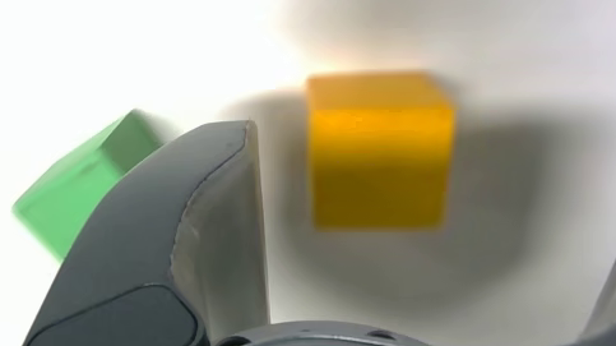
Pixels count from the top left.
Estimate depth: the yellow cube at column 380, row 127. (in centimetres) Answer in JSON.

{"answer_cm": 14.0}

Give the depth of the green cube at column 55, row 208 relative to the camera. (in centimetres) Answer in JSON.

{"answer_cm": 15.9}

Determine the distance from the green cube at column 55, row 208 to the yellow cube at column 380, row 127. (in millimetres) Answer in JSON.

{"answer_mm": 104}

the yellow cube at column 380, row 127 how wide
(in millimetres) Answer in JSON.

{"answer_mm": 40}

